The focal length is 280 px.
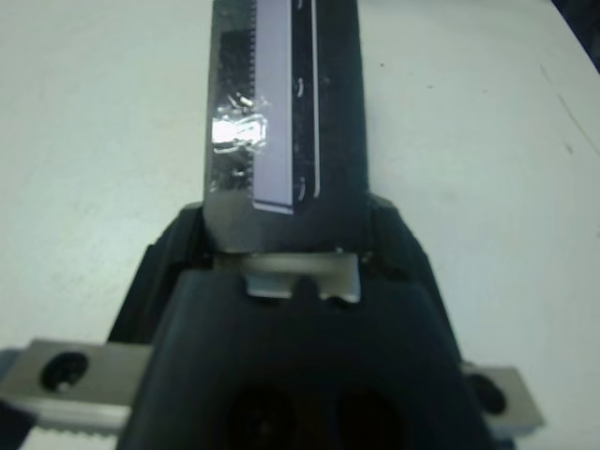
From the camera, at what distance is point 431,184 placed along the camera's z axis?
5.34 inches

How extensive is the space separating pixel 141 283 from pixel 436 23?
9.74 inches

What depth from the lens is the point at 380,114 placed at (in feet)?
0.50

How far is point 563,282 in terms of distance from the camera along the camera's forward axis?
0.392ft

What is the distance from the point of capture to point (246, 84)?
0.328 feet

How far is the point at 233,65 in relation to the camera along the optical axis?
0.333 feet

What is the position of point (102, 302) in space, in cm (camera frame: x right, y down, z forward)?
(-6.8, 2.8, 10.2)

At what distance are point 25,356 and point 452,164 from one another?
0.562ft

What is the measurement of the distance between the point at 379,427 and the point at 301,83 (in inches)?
3.88

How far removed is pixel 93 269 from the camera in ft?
0.35

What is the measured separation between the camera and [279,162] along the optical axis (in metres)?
0.09

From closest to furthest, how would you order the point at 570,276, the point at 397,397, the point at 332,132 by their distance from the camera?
1. the point at 397,397
2. the point at 332,132
3. the point at 570,276

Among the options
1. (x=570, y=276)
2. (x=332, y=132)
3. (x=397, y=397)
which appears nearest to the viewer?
(x=397, y=397)

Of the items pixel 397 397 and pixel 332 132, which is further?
pixel 332 132

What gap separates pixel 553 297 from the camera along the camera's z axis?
116mm

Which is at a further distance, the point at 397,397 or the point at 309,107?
the point at 309,107

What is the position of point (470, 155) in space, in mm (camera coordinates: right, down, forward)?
(97, -38, 145)

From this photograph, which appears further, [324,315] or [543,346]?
[543,346]

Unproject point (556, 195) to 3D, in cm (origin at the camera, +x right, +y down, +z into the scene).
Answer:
(13.9, -1.6, 13.9)

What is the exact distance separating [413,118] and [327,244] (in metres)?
0.11

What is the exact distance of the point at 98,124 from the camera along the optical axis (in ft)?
0.45

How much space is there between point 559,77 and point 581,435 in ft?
0.71
